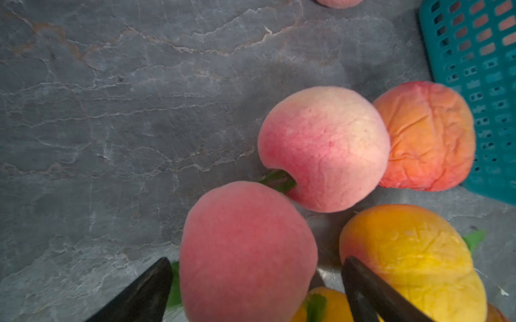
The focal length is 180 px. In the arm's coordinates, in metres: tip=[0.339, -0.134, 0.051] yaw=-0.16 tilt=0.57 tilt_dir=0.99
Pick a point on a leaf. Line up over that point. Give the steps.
Leaf: pixel (316, 301)
Where the gripper would land: (256, 264)
Offset right in the image ≈ 0.044 m
Offset up in the image ≈ -0.033 m
Image right, in the arm's axes = (cos(yaw), sin(yaw)) = (cos(-0.16), sin(-0.16)) = (0.987, -0.159)
Image up, in the arm's axes = (-sin(yaw), cos(yaw)) = (0.159, 0.987)
Move = offset right · image right + offset up · image up = 0.044 · (0.987, -0.159) + (-0.033) · (0.159, 0.987) = (0.038, -0.040) m
Goal = tip + move = (0.339, -0.134) + (0.038, -0.040) = (0.377, -0.174) m
Length of the move = √(0.038² + (-0.040)²) = 0.055 m
Lined up before the move (within 0.02 m)? 0.055 ≥ 0.02, so no
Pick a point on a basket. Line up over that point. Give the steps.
Basket: pixel (468, 29)
Where the gripper would land: (256, 264)
Offset right in the image ≈ 0.180 m
Offset up in the image ≈ 0.156 m
Image right, in the arm's axes = (cos(yaw), sin(yaw)) = (cos(-0.16), sin(-0.16)) = (0.987, -0.159)
Image up, in the arm's axes = (-sin(yaw), cos(yaw)) = (0.159, 0.987)
Move = offset right · image right + offset up · image up = 0.180 · (0.987, -0.159) + 0.156 · (0.159, 0.987) = (0.202, 0.125) m
Goal = tip + move = (0.339, -0.134) + (0.202, 0.125) = (0.541, -0.009) m
Length of the move = √(0.202² + 0.125²) = 0.238 m
Lined up before the move (within 0.02 m)? 0.238 ≥ 0.02, so no
